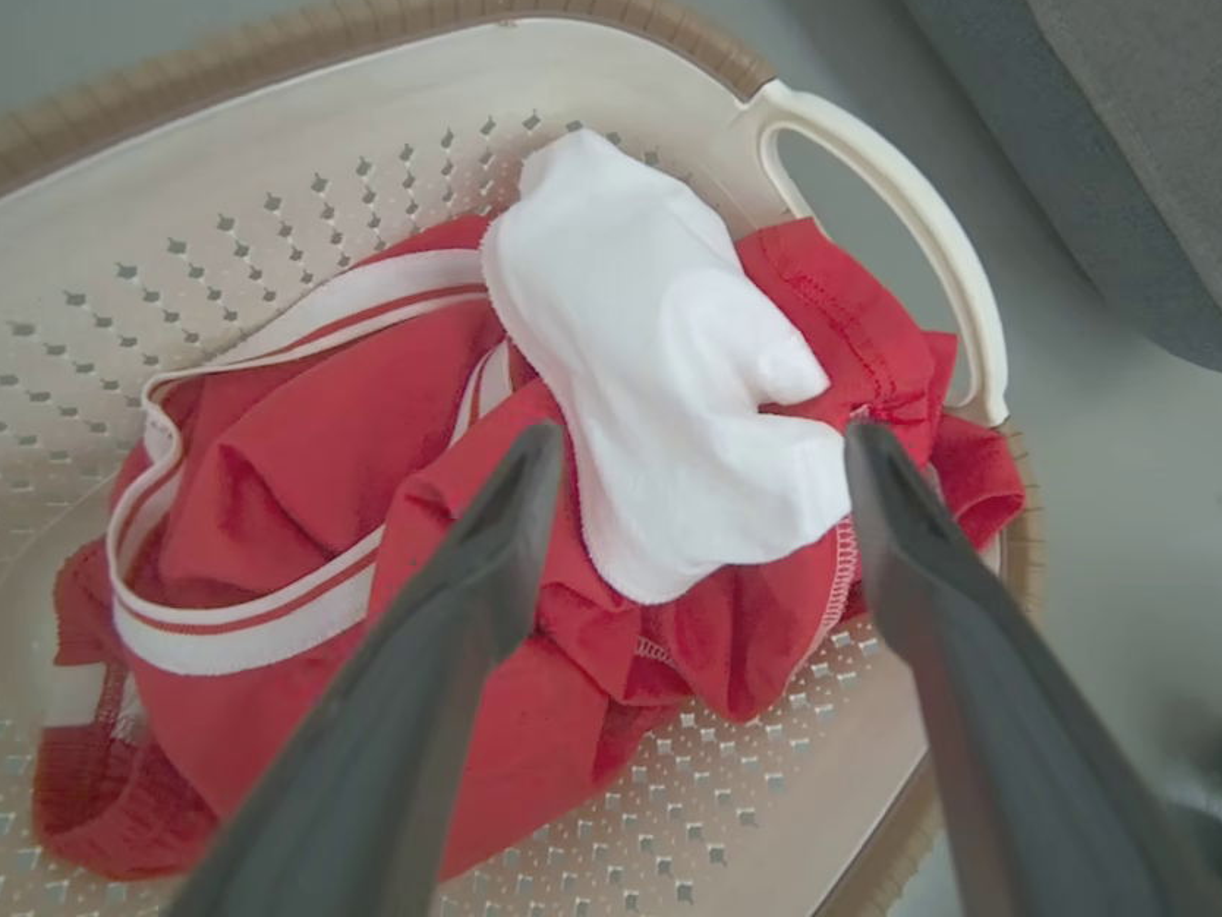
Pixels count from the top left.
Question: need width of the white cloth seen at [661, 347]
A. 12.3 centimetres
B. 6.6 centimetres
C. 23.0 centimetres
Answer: B.

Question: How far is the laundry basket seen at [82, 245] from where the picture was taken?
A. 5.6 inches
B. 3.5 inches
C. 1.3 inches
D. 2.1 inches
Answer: A.

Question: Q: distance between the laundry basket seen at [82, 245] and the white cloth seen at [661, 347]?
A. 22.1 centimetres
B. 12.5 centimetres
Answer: B.

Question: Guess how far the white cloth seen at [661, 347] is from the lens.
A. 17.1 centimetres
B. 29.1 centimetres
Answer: A.

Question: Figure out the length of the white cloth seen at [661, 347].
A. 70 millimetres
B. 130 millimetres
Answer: B.

